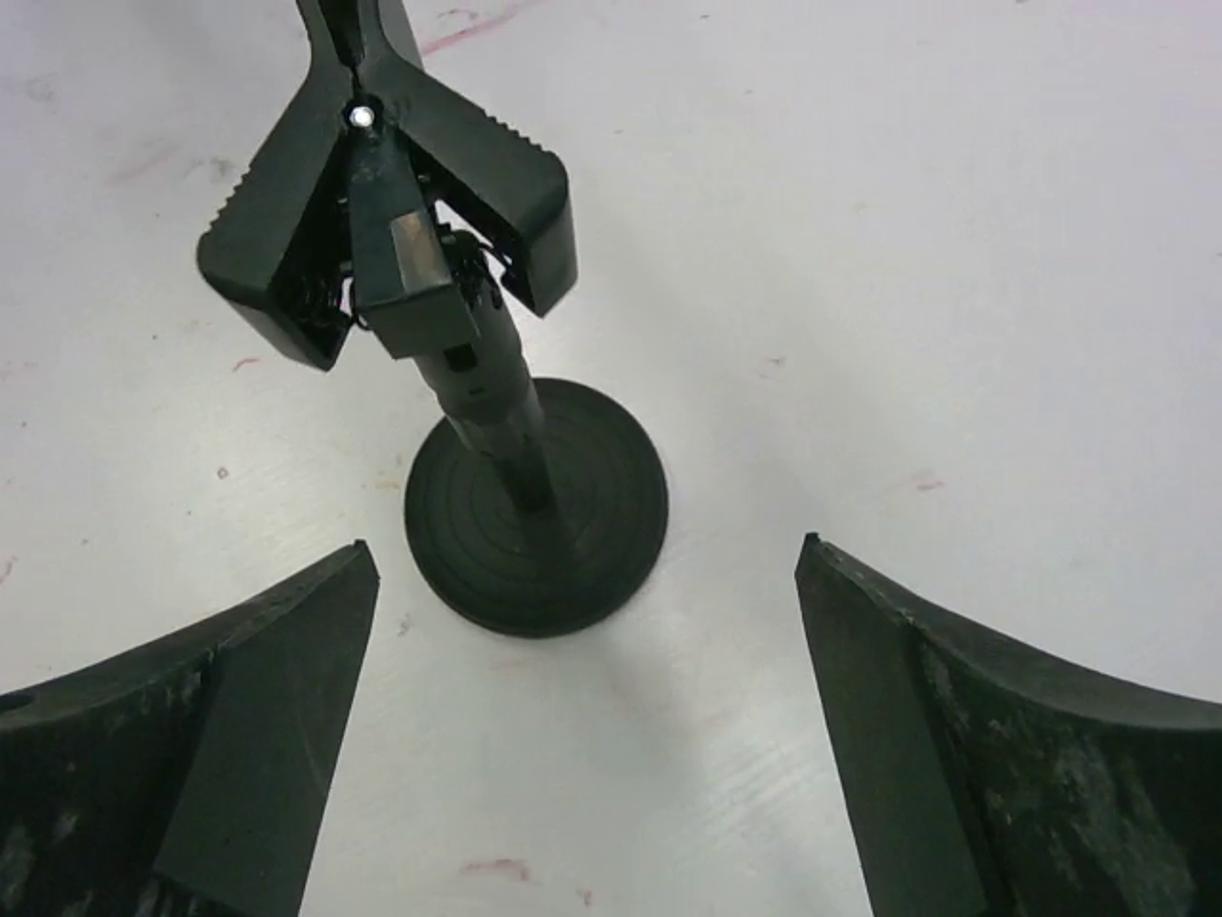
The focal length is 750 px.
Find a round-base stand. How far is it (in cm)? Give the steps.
Position in the image: (524, 574)
Opposite edges: (419, 565), (660, 461)
Size in pixels = √((660 - 419)² + (565 - 461)²) = 262 px
Actual size ≈ 10.9 cm
Depth = focal length × actual size / size in pixels = 750 × 10.9 / 262 = 31.2 cm
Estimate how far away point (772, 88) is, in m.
0.381
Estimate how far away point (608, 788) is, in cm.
29.0
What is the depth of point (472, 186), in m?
0.103
